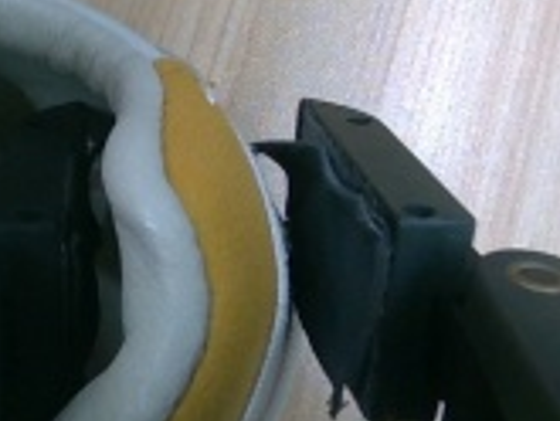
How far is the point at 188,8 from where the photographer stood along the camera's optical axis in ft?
0.432

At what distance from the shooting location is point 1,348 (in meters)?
0.064

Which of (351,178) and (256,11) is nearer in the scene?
(351,178)

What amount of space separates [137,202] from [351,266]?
0.026 metres

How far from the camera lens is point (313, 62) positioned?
0.440 feet

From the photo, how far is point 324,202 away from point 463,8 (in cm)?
6.5

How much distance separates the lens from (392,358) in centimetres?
8.5

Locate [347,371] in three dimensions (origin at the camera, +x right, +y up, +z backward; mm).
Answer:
(7, -19, -90)

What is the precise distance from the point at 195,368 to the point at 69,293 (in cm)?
1.5

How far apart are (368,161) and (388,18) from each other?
5.6cm

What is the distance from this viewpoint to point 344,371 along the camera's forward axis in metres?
0.091

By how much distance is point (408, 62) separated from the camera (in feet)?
0.450

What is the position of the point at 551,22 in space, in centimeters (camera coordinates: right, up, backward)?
(4.8, 3.4, -14.3)

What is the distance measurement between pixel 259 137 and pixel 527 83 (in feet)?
0.161

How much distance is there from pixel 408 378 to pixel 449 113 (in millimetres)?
64

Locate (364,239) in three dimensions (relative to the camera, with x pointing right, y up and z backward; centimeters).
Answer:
(0.9, -0.3, -8.4)

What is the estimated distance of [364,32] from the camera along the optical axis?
13.7cm

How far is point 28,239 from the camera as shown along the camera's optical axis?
0.073 m

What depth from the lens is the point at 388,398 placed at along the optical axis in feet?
0.287
